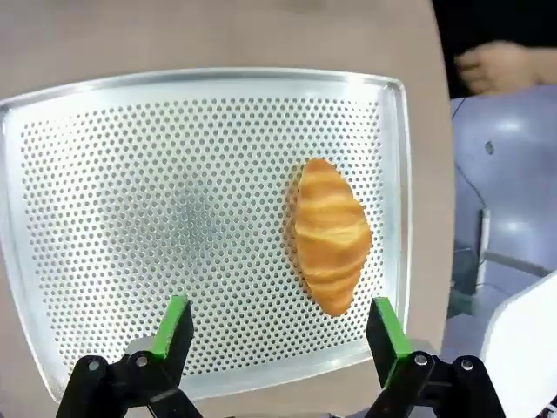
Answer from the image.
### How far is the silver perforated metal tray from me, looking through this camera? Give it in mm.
approximately 248 mm

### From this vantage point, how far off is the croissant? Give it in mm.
approximately 248 mm

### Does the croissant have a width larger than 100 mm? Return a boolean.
false

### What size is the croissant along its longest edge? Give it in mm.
approximately 135 mm

